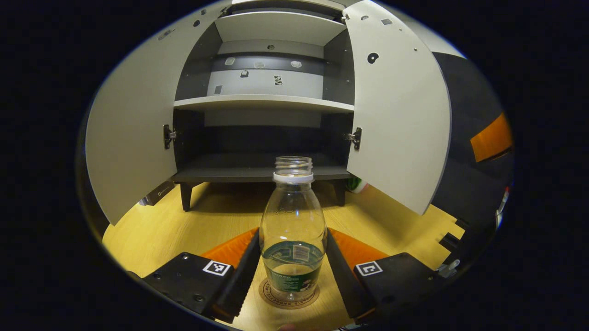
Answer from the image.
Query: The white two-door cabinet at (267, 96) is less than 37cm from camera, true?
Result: yes
